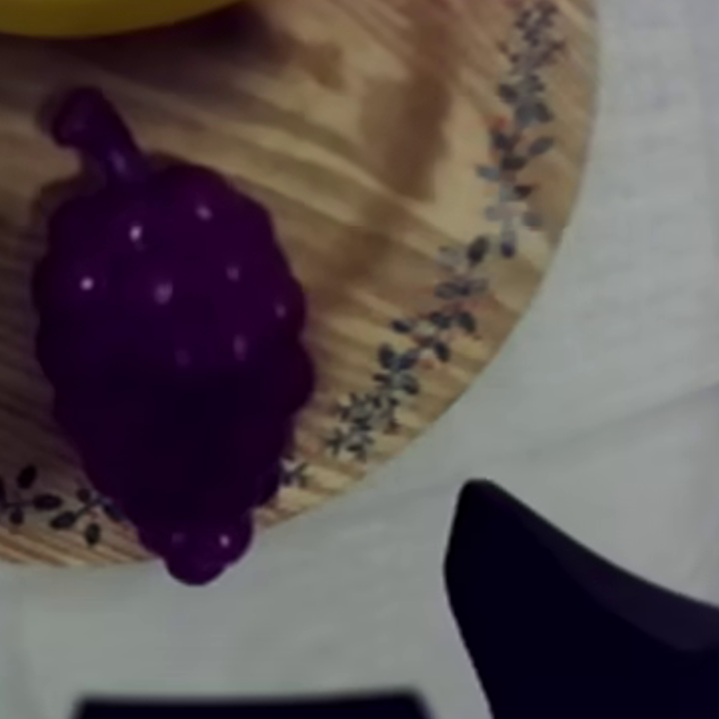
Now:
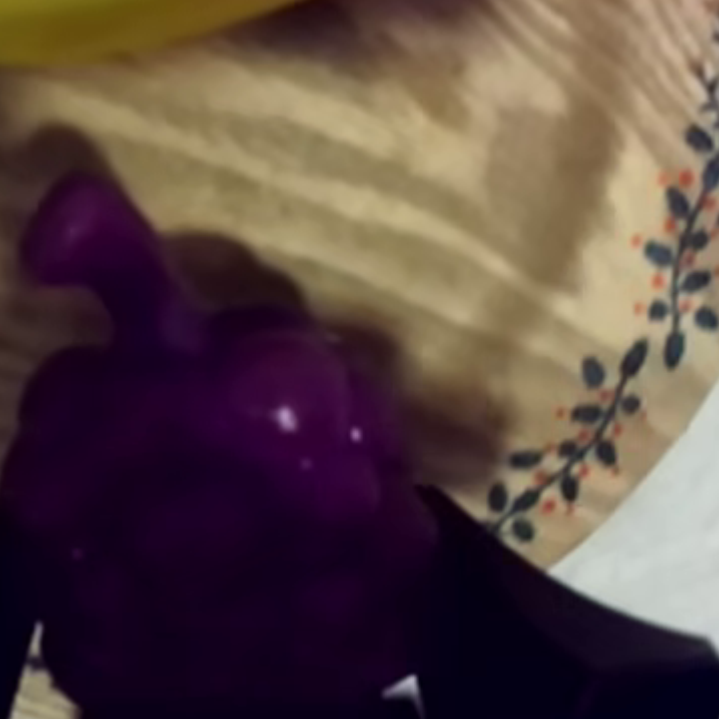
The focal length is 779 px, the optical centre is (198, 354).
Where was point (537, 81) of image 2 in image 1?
[389, 59]
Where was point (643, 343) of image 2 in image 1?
[484, 237]
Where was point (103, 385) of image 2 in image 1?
[115, 214]
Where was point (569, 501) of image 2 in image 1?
[443, 362]
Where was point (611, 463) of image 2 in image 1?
[472, 331]
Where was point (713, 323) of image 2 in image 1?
[537, 224]
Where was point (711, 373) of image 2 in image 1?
[542, 262]
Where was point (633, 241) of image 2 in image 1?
[467, 164]
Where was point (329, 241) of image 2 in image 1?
[254, 165]
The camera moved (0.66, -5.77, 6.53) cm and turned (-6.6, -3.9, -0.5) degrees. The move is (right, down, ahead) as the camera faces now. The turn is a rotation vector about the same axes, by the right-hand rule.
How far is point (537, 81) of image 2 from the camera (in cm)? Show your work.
In image 1: (389, 59)
Lens distortion: too large to triangulate
Depth by eye ≈ 13.1 cm
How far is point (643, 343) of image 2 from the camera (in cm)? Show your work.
In image 1: (484, 237)
Lens distortion: too large to triangulate
Depth by eye ≈ 14.8 cm
